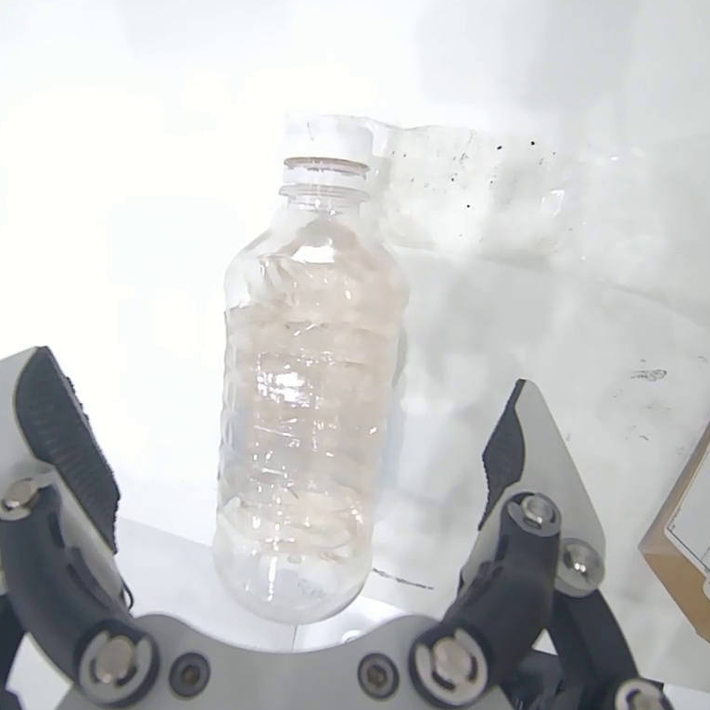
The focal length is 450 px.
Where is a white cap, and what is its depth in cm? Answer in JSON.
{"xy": [331, 135], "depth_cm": 13.7}
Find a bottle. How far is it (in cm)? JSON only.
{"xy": [315, 292], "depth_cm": 13.9}
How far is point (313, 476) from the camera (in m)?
0.149
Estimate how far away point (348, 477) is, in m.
0.151
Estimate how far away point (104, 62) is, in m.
0.189
